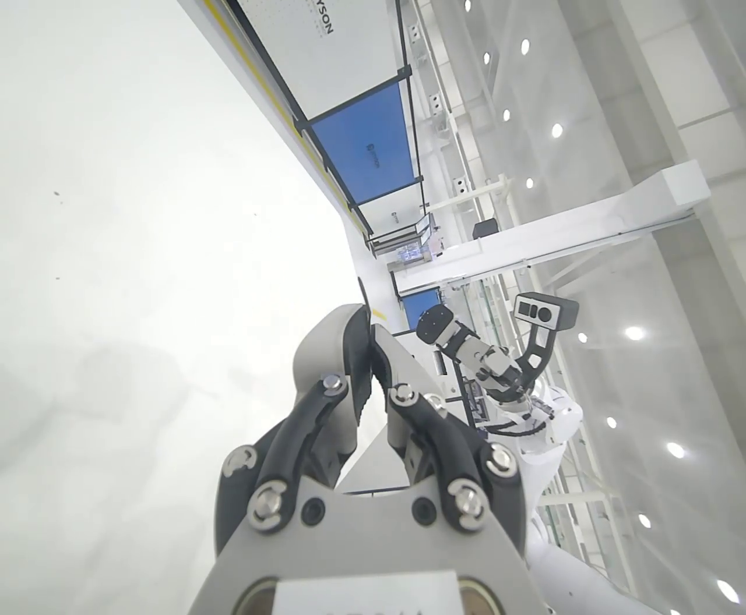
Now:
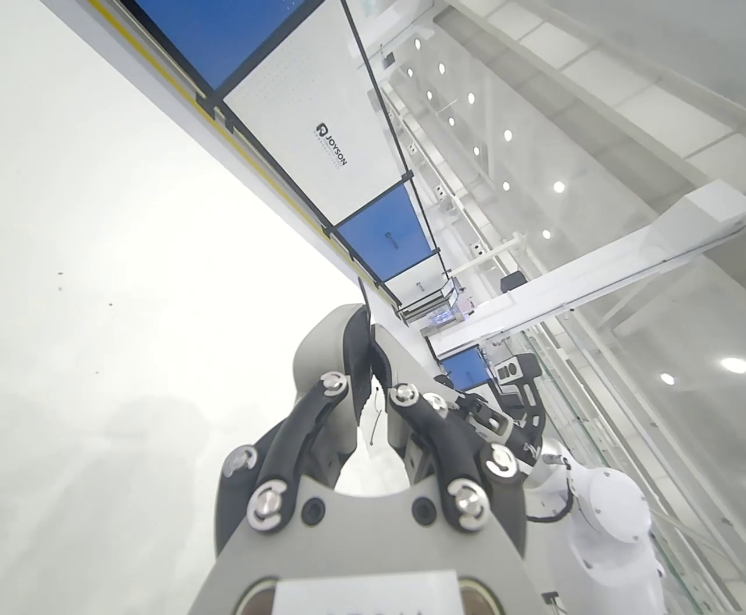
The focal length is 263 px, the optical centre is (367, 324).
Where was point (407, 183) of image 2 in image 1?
[402, 82]
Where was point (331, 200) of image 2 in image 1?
[308, 83]
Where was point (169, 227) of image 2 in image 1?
[122, 100]
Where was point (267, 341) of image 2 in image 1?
[241, 262]
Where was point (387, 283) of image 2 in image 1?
[361, 207]
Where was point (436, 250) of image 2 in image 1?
[419, 178]
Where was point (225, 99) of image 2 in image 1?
out of view
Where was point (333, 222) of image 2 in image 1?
[308, 115]
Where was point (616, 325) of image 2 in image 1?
[560, 286]
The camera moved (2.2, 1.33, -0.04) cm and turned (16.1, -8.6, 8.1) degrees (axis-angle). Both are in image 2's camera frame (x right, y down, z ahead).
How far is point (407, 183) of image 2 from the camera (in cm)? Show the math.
Match in image 1: (402, 82)
Lens distortion: small
With the camera's turn undone = (402, 82) rotated by (-16.1, 8.6, -8.1) degrees = (409, 185)
Parallax in x = 409 − 407 = 2 px, too small to triangulate
Depth by eye ≈ 236.6 cm
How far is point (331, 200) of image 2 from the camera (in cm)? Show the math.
Match in image 1: (308, 83)
Lens distortion: small
With the camera's turn undone = (308, 83) rotated by (-16.1, 8.6, -8.1) degrees = (333, 203)
Parallax in y = 203 − 200 = 3 px, too small to triangulate
Depth by eye ≈ 238.2 cm
